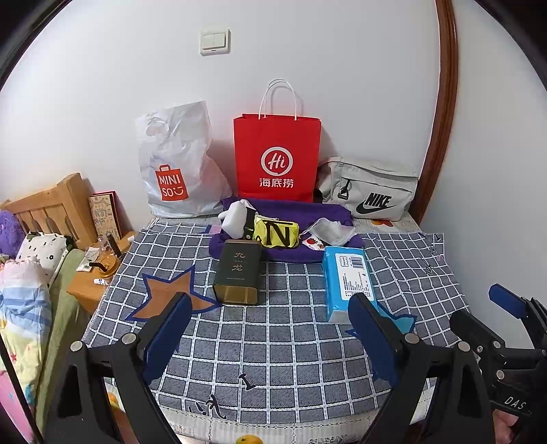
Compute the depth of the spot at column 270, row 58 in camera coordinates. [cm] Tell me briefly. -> The estimated depth of the spot at column 270, row 58 from the camera is 45 centimeters.
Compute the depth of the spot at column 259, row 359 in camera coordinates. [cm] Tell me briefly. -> The estimated depth of the spot at column 259, row 359 from the camera is 30 centimeters.
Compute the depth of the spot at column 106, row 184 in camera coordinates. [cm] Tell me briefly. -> The estimated depth of the spot at column 106, row 184 from the camera is 68 centimeters.
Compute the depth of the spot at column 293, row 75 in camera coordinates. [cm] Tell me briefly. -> The estimated depth of the spot at column 293, row 75 from the camera is 49 centimeters.
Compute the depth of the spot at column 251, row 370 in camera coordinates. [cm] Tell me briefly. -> The estimated depth of the spot at column 251, row 370 from the camera is 29 centimeters.
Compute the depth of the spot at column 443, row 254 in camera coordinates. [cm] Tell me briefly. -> The estimated depth of the spot at column 443, row 254 from the camera is 51 centimeters.
